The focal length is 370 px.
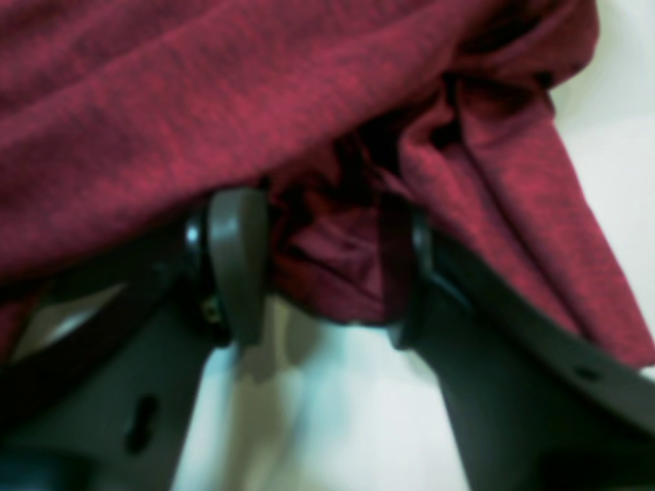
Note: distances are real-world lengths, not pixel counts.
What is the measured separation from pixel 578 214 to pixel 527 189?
0.019 meters

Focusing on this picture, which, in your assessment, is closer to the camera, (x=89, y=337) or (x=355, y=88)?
(x=89, y=337)

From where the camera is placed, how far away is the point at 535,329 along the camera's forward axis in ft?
0.204

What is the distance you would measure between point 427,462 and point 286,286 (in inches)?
2.60

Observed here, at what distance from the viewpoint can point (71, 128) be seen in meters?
0.092

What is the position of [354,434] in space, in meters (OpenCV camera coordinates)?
(0.008, 0.054, 0.107)

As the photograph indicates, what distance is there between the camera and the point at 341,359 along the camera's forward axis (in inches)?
4.38

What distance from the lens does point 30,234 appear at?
0.093 meters

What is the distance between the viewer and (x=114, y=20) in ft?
0.343

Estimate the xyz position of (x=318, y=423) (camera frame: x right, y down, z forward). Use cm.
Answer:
(-0.3, 5.1, 10.6)

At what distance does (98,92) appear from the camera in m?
0.093

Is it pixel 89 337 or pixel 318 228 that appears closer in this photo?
pixel 89 337

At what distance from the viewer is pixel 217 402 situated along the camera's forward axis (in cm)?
10.3

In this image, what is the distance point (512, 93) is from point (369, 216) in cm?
7.1

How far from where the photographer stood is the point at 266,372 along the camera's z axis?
10.7 cm

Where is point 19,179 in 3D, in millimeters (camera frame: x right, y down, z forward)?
(-77, -17, 92)

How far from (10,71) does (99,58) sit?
24 millimetres

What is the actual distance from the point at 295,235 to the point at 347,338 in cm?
3.5

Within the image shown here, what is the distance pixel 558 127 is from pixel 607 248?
0.161 feet

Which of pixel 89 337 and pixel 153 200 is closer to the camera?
pixel 89 337

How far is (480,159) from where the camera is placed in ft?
0.414
